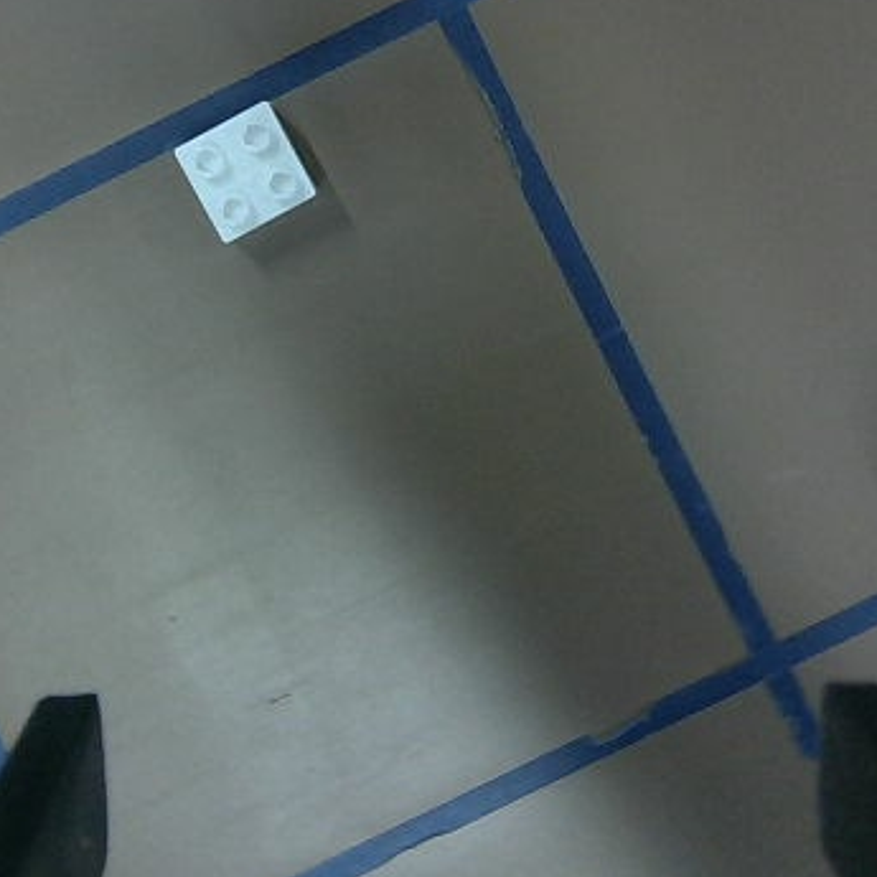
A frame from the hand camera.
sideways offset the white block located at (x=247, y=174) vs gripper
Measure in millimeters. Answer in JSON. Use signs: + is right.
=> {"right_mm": -48}
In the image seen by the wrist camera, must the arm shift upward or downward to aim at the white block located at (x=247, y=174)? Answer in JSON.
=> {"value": "up"}
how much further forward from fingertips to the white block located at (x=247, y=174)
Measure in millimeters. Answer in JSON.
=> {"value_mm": 208}
